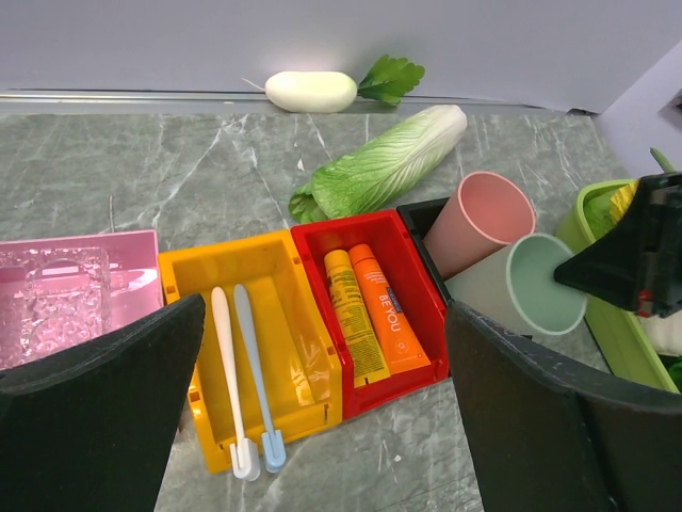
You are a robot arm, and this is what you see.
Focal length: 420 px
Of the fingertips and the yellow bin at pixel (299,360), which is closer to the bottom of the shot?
The yellow bin at pixel (299,360) is nearer the bottom of the shot than the fingertips.

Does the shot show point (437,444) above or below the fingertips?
Point (437,444) appears below the fingertips in the shot.

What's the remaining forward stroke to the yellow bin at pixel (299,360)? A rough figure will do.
It's 11 cm.

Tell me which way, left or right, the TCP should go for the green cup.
right

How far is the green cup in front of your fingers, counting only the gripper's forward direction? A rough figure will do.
12 cm forward.

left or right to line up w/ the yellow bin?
Should be left.

